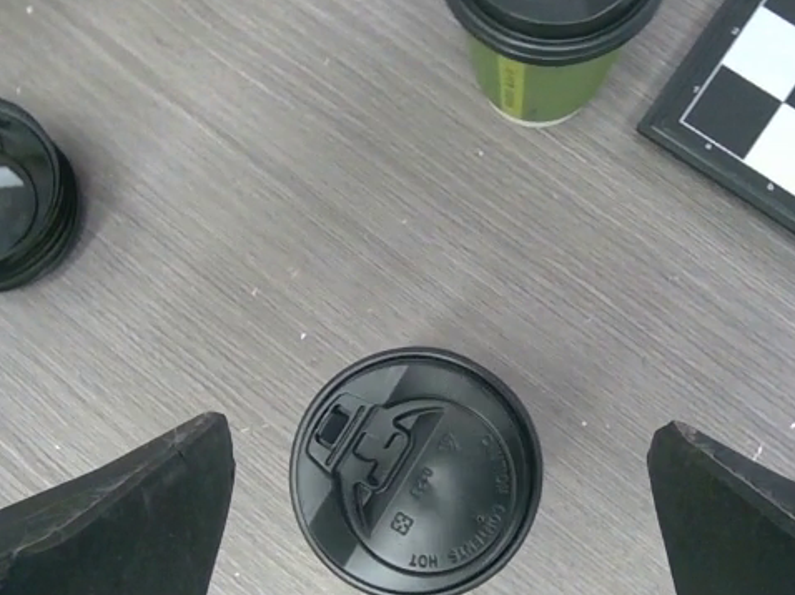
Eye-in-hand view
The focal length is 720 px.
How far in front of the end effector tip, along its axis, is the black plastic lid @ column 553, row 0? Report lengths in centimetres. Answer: 17.8 centimetres
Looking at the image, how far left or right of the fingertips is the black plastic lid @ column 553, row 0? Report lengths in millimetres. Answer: right by 39 millimetres
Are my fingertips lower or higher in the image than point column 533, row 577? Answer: higher
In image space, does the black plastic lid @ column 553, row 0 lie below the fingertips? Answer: no
